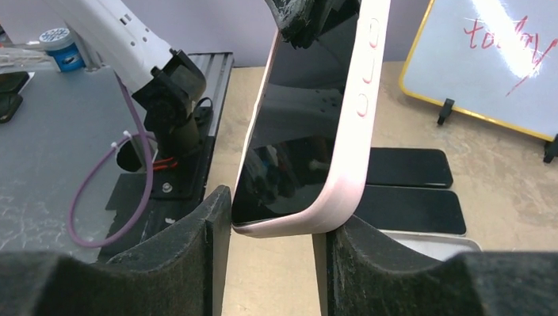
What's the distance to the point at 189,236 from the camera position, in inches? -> 3.5 in
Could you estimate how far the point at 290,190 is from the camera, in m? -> 0.111 m
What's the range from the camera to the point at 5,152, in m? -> 0.555 m
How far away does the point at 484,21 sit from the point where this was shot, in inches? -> 20.1 in
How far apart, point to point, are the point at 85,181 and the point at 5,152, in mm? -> 186 mm
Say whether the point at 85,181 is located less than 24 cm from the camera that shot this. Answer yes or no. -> no
